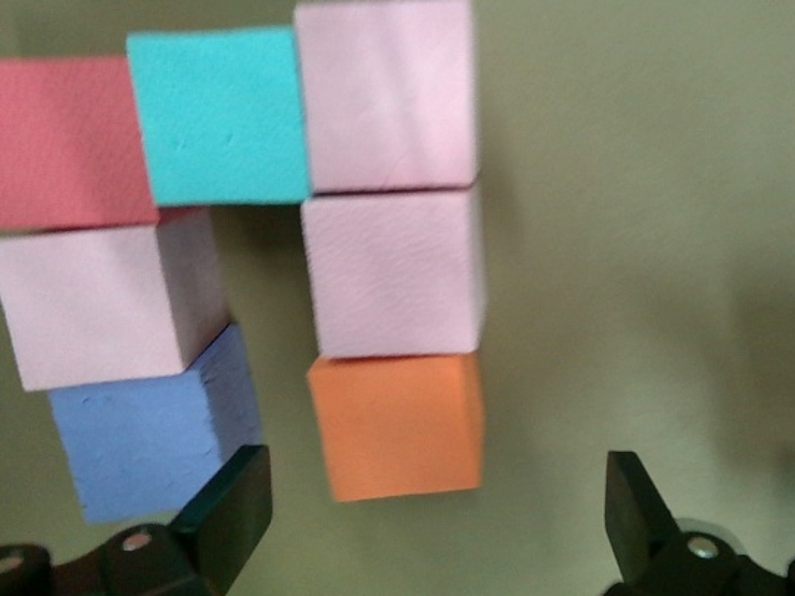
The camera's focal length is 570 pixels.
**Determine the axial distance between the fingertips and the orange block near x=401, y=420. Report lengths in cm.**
Still 5.5 centimetres.

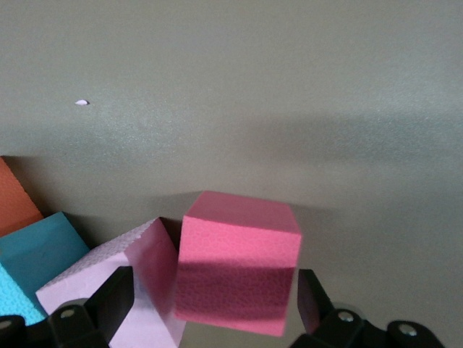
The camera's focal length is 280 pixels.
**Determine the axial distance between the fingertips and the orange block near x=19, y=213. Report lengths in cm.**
Still 3.6 centimetres.

